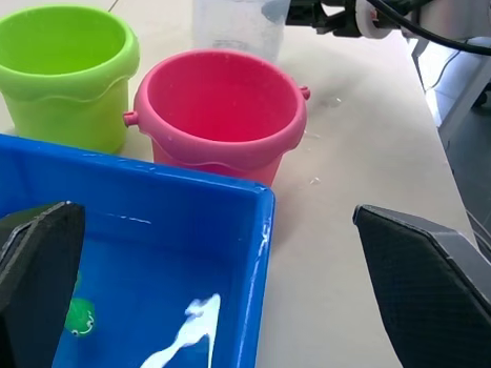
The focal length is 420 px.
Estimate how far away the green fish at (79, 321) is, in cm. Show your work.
Physical span ≈ 1.9 cm
Endpoints: (76, 335), (85, 299)
Span in pixels = √((85 − 76)² + (335 − 299)²) = 37 px
Depth = focal length × physical span ÷ span in pixels = 420 × 1.9 ÷ 37 = 21.6 cm
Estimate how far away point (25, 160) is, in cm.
23.9
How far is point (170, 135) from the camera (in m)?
0.24
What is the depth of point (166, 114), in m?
0.30
